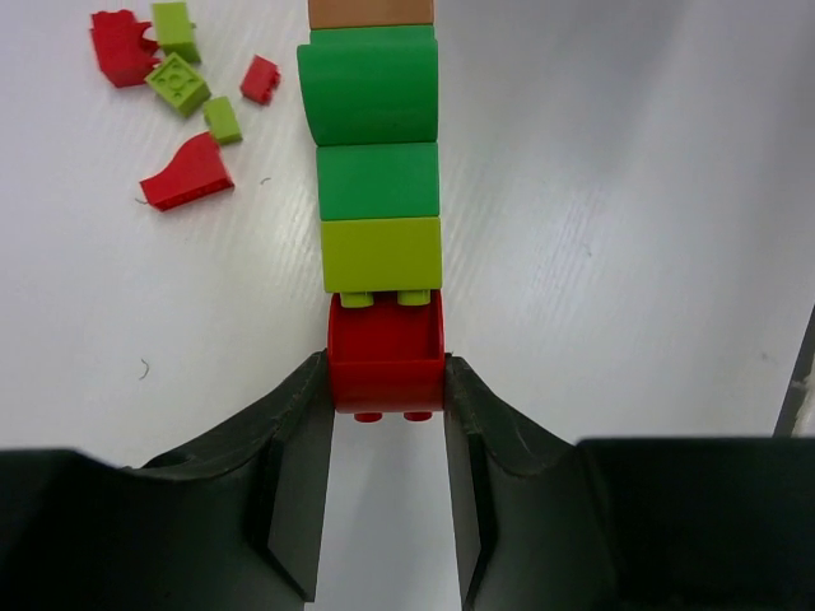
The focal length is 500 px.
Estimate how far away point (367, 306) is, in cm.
13.9
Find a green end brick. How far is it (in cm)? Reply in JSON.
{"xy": [219, 113], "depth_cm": 20.1}
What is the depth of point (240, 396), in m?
0.208
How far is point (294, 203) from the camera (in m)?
0.212
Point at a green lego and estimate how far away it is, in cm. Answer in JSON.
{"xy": [182, 88], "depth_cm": 19.6}
